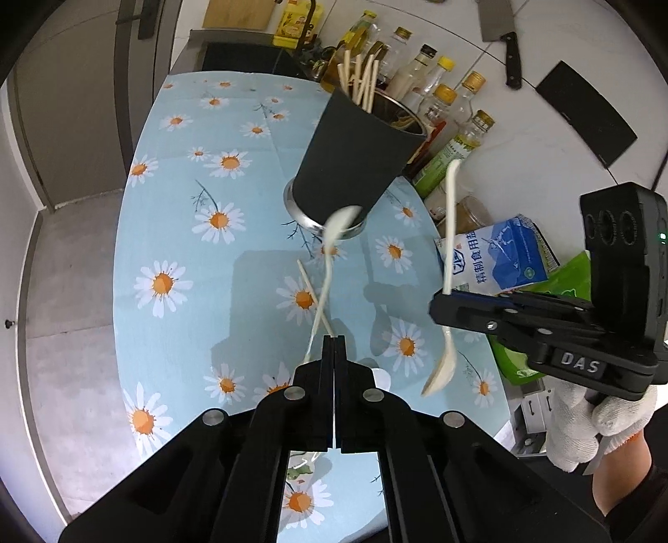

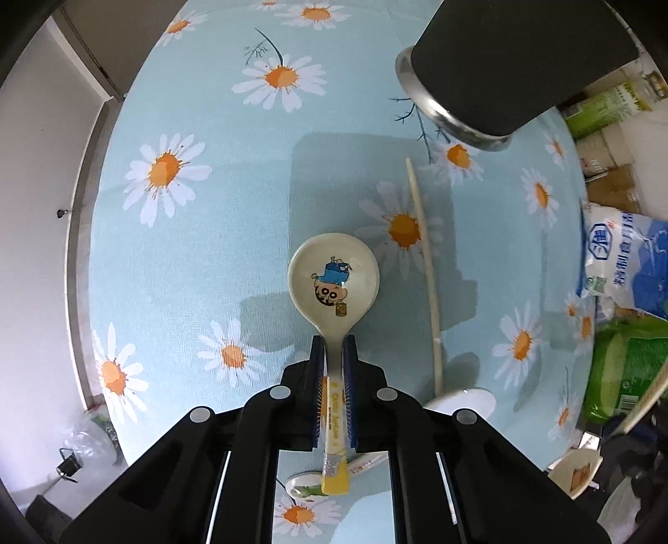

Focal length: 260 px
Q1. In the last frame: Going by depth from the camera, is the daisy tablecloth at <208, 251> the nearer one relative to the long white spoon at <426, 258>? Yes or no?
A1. yes

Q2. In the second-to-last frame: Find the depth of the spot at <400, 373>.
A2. In camera coordinates, the spot at <400, 373> has a depth of 10.8 in.

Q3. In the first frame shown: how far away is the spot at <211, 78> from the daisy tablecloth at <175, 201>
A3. The spot at <211, 78> lies at a distance from the daisy tablecloth at <175, 201> of about 16.4 in.

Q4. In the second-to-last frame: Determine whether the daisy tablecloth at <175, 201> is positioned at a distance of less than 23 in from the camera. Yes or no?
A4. yes

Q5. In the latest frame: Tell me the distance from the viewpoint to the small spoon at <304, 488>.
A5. Along the camera's viewing axis, the small spoon at <304, 488> is 4.9 in out.

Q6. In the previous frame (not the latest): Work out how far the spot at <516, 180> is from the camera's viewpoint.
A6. The photo places the spot at <516, 180> at a depth of 12.8 in.

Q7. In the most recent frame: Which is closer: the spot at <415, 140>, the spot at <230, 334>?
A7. Comparing the spot at <415, 140> and the spot at <230, 334>, the smaller distance from the camera belongs to the spot at <230, 334>.

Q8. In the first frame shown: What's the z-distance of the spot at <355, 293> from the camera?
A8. Looking through the camera, the spot at <355, 293> is about 11.7 in away.

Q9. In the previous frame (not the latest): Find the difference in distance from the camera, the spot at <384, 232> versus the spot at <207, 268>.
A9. The camera's distance to the spot at <384, 232> is greater than its distance to the spot at <207, 268> by 4.9 in.

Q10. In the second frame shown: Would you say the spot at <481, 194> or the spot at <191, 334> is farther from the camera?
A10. Of the spot at <481, 194> and the spot at <191, 334>, the one with the larger depth is the spot at <481, 194>.

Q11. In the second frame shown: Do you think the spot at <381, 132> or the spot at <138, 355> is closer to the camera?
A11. The nearer to the camera, of the spot at <381, 132> and the spot at <138, 355>, is the spot at <138, 355>.

